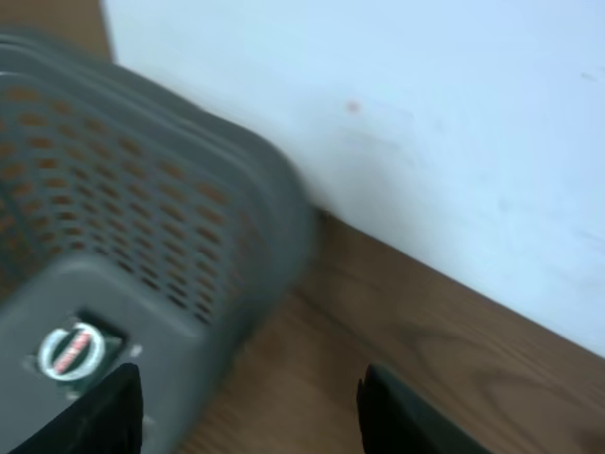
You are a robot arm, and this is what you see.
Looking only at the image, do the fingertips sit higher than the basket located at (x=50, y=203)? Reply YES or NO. NO
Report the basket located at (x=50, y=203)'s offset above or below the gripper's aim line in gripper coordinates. down 78 mm
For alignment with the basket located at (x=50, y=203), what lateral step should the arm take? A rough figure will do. left 190 mm
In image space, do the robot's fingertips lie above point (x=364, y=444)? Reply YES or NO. YES
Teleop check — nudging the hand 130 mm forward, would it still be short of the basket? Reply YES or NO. YES
